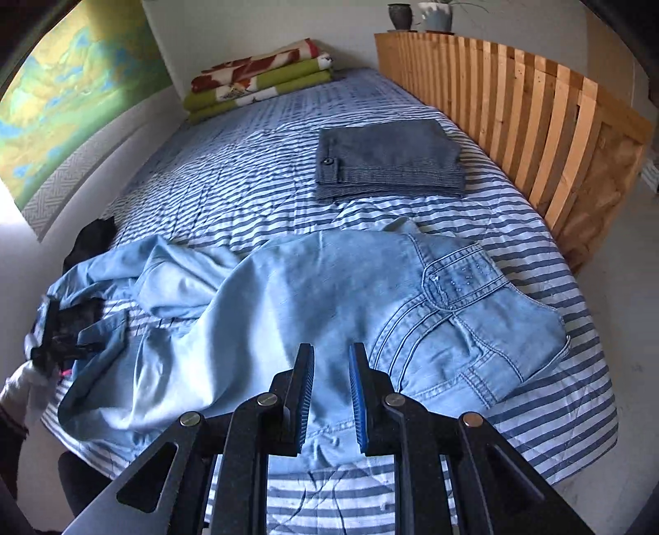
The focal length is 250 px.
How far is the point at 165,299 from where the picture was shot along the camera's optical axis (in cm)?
33.8

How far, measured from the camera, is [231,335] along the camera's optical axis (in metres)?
0.250

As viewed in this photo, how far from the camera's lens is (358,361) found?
98 mm

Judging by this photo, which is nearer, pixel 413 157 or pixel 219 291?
pixel 219 291

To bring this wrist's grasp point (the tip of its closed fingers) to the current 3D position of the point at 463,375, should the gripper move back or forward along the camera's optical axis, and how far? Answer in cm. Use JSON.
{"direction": "forward", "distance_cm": 5.2}

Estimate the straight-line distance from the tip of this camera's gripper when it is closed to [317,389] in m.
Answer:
0.117

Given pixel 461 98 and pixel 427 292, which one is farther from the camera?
pixel 461 98

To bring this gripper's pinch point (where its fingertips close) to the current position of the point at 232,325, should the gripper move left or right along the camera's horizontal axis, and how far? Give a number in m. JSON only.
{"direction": "left", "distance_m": 0.097}

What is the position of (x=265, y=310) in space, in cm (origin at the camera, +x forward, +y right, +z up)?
(24.6, -5.9, -2.4)

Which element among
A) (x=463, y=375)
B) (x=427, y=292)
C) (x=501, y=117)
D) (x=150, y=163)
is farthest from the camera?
(x=150, y=163)

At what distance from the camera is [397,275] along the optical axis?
0.789 feet

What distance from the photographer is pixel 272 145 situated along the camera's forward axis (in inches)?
24.04

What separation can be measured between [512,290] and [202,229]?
0.508 m

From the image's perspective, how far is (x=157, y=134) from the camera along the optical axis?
3.888 feet

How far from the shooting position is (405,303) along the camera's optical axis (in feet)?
0.767

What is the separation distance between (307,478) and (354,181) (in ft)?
1.322

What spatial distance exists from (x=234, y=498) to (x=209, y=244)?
0.447m

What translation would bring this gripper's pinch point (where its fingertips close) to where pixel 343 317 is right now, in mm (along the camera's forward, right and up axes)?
(110, 14, 8)

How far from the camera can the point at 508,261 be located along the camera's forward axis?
275 millimetres

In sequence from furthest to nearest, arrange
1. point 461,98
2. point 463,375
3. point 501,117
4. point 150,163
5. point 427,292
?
point 150,163 → point 461,98 → point 501,117 → point 427,292 → point 463,375

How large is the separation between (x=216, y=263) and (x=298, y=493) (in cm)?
31.4

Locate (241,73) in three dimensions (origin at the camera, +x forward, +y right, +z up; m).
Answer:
(0.994, -0.463, 1.161)

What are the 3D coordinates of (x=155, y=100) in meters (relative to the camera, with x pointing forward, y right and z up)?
(1.048, -1.105, 1.200)

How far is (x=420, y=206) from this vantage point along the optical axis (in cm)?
35.7

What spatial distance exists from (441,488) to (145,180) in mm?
1262

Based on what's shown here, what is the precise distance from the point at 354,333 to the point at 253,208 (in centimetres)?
32.8
